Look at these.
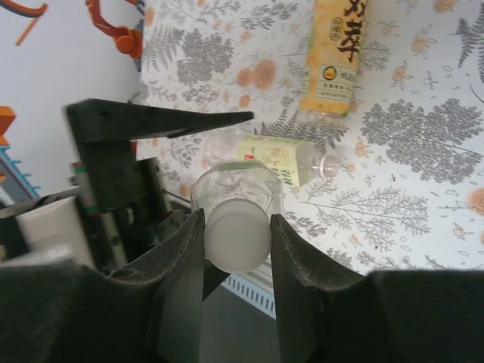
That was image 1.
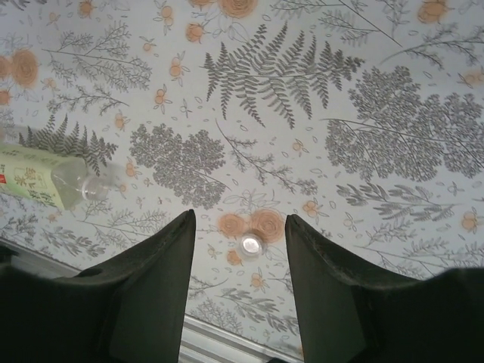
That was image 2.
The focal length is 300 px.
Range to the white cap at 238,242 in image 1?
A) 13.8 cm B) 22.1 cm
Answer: A) 13.8 cm
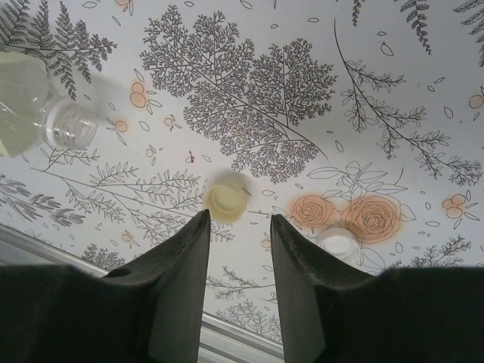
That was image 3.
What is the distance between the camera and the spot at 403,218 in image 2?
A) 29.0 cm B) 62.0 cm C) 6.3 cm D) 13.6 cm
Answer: A) 29.0 cm
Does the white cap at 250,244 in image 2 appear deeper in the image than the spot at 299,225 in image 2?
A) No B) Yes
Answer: B) Yes
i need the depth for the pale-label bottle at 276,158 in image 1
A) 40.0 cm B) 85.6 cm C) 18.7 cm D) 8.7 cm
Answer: A) 40.0 cm
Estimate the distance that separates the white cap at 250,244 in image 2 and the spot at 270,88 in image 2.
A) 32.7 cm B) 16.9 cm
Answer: B) 16.9 cm
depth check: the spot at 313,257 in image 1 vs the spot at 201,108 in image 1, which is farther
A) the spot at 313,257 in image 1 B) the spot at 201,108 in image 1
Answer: B) the spot at 201,108 in image 1
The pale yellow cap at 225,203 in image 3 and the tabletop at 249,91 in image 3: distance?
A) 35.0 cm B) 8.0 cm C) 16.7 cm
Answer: B) 8.0 cm
